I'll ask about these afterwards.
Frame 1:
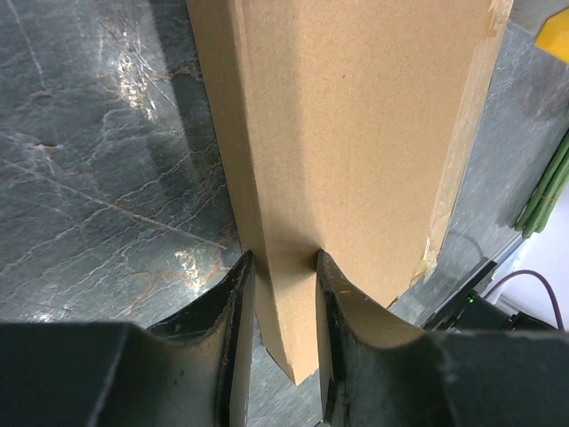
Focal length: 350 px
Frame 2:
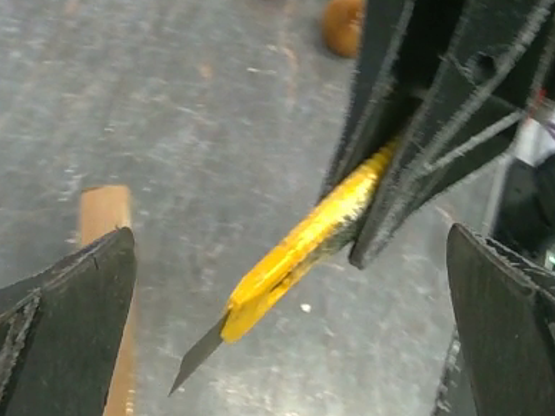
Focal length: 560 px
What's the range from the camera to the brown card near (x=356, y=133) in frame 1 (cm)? 12.2
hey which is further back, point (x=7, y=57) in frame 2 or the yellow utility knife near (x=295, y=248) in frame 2 point (x=7, y=57) in frame 2
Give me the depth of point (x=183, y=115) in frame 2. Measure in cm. 60.6
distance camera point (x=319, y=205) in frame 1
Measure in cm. 12.9
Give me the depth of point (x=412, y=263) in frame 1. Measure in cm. 21.3
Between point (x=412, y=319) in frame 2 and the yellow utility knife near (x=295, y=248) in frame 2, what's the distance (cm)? 43.3
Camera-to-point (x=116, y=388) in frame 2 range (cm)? 34.8
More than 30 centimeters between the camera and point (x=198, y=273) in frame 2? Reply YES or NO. YES
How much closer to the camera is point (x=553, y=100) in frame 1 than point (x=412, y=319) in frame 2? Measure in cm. 20.7
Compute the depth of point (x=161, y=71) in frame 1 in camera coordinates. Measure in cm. 10.0
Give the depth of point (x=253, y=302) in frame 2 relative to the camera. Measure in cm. 16.7
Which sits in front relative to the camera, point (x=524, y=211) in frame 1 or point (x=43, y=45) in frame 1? point (x=43, y=45) in frame 1
